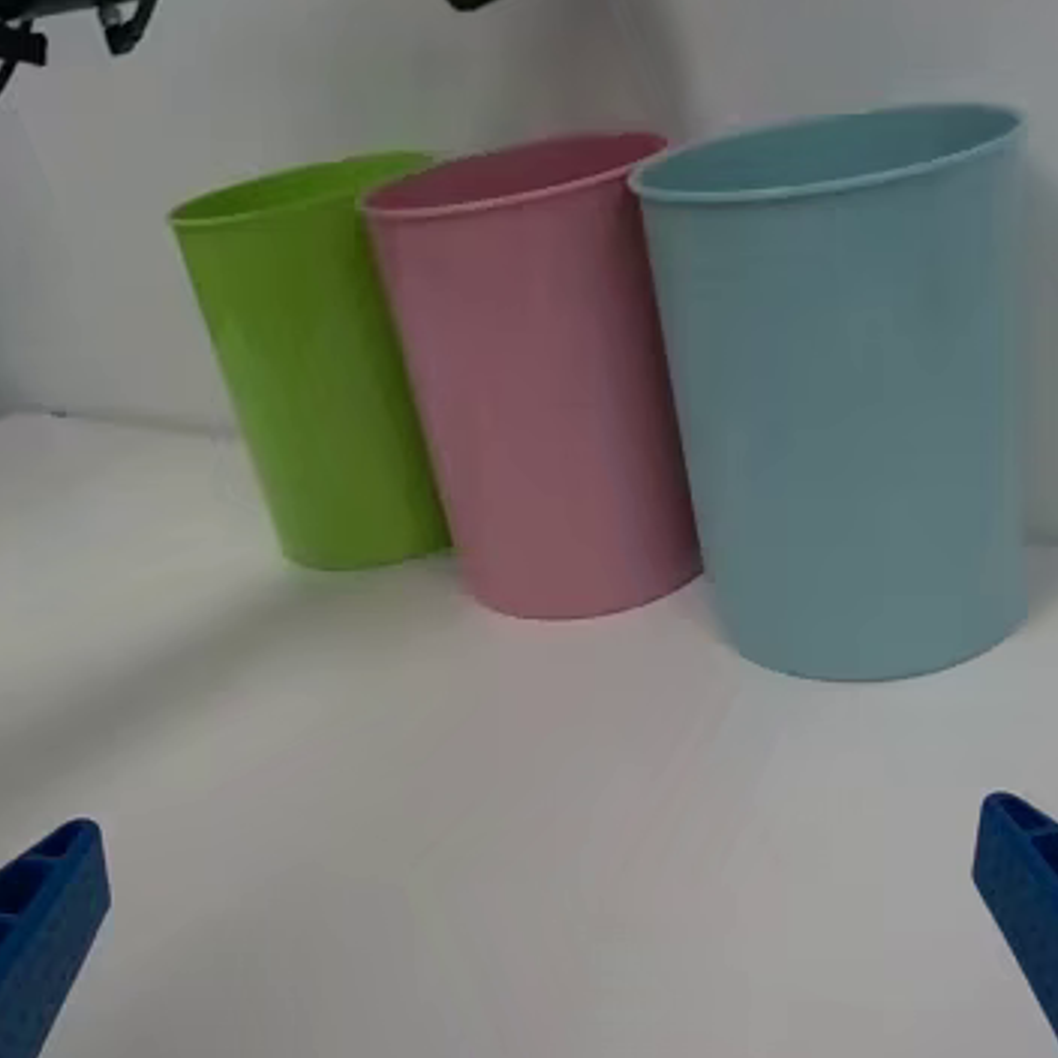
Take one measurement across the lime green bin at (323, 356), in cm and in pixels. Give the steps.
True size ≈ 23.6 cm
Edge pixels: (298, 169), (365, 570)
Size in the image = √((365 - 298)² + (570 - 169)²) = 407 px
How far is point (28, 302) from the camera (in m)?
1.010
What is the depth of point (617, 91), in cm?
59.0
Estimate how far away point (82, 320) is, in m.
0.974
